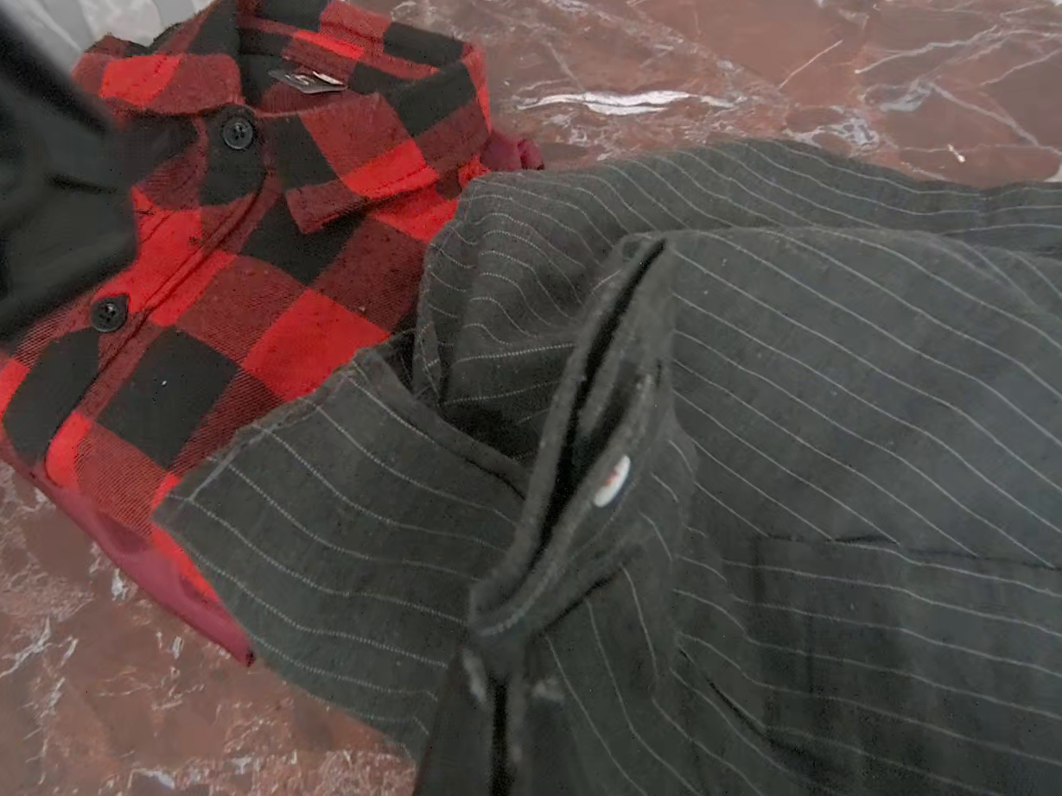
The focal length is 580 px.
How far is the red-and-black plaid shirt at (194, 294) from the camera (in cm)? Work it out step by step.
Physical size ≈ 24.8 cm
Endpoints: (83, 526), (336, 1)
Apparent size = sqrt((336 - 83)^2 + (526 - 1)^2) = 583 px
Depth = focal length * physical size / apparent size = 580 * 24.8 / 583 = 24.7 cm
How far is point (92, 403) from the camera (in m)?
0.203
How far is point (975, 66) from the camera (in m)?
0.332
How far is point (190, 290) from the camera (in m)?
0.223
